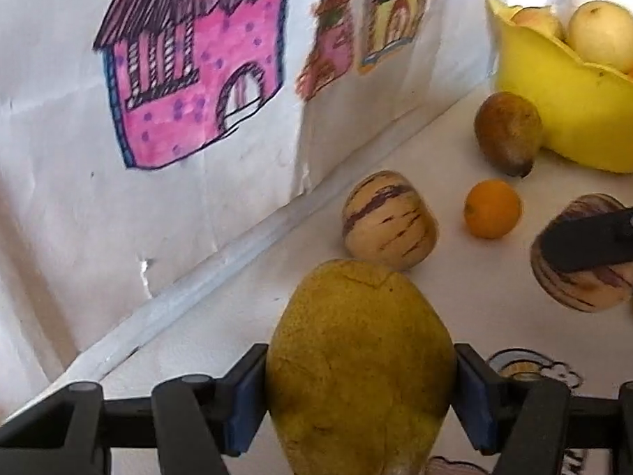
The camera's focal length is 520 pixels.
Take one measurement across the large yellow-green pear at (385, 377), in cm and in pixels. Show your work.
Real size ≈ 4.9 cm
Edges: (266, 377), (454, 377)
Size in the image = 454 - 266 = 188 px
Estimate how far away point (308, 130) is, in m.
0.216
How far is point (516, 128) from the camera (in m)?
0.344
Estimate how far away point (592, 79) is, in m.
0.328
